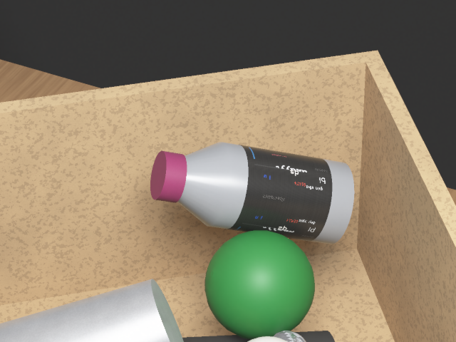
In camera coordinates, pixel (48, 53) has a depth of 246.0cm.
In camera coordinates, the bottle at (258, 190) has a depth of 85.5cm.
In this image, the depth of pixel (307, 291) is roughly 84.8cm.
Comparing how far pixel (172, 49) and pixel (401, 115) are from the camera, the nearer is pixel (401, 115).
The ball at (259, 284) is at a depth of 83.3cm.
The depth of pixel (274, 19) is 252.5cm.
Measured from the camera, pixel (345, 111) is 96.0cm away.
